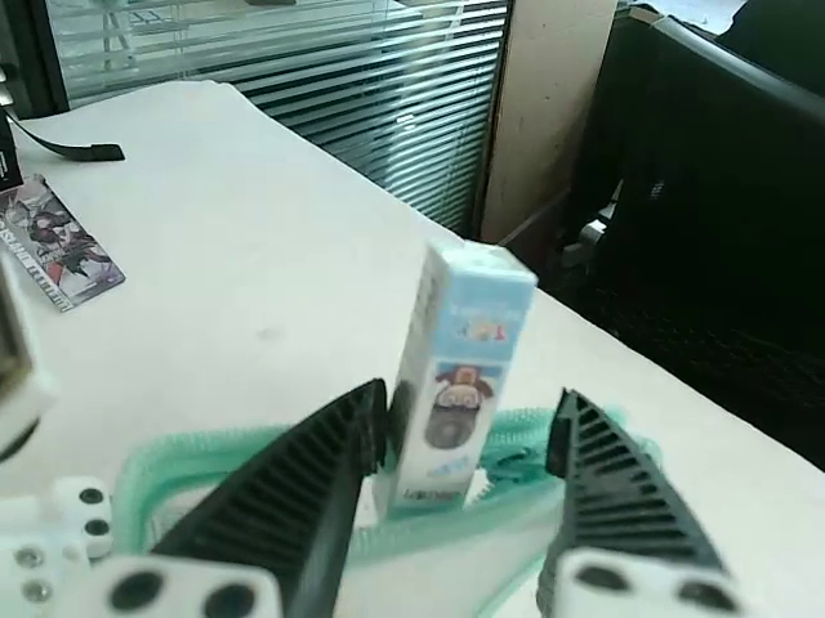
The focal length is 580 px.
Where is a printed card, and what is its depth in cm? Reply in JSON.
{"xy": [53, 245], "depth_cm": 41.4}
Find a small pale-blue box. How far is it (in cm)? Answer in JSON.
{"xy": [465, 335], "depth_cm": 11.9}
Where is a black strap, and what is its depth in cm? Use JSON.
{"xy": [70, 151], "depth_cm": 50.2}
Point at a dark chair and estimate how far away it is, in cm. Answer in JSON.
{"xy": [723, 193], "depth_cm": 57.8}
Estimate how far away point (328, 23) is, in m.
0.83
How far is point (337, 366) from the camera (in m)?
0.40
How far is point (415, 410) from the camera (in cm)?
12.5
